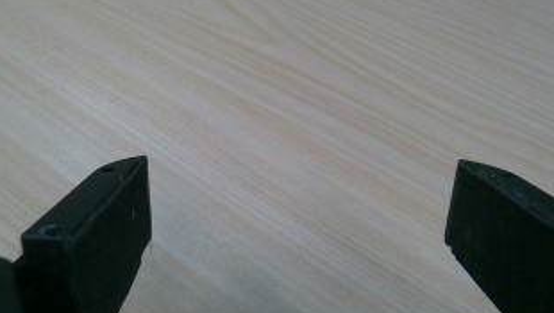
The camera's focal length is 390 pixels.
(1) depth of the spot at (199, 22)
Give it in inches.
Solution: 8.6 inches or so.
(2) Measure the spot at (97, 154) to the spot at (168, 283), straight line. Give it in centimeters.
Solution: About 6.0 centimeters.
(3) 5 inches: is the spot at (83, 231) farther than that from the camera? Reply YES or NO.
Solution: NO
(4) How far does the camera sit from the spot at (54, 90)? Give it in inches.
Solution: Roughly 6.5 inches from the viewpoint.
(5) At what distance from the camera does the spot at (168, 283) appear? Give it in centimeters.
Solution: About 12.8 centimeters from the camera.
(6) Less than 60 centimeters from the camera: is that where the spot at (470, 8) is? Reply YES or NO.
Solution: YES
